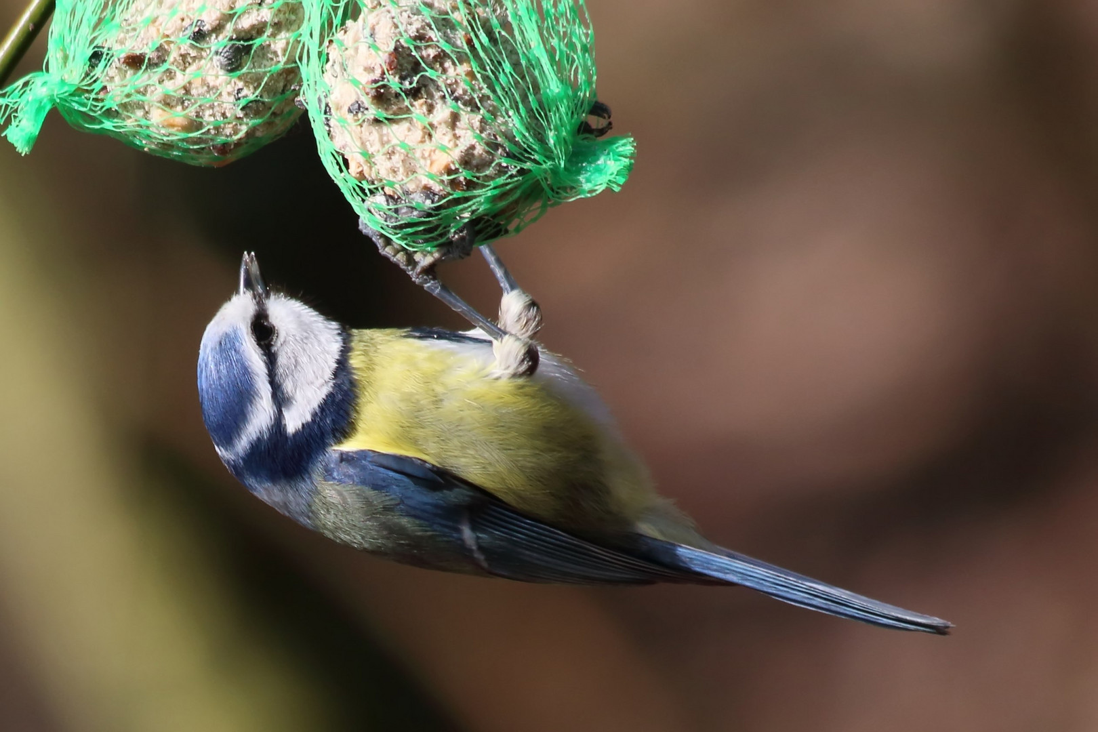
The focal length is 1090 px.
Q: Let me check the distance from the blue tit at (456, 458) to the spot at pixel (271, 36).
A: around 0.061 meters
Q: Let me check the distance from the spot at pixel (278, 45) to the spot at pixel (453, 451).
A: around 0.059 meters
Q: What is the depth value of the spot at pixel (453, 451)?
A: around 0.155 meters
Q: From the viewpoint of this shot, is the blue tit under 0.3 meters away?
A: yep
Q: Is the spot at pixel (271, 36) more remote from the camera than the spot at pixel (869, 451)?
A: nope
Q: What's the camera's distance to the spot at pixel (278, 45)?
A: around 0.133 meters
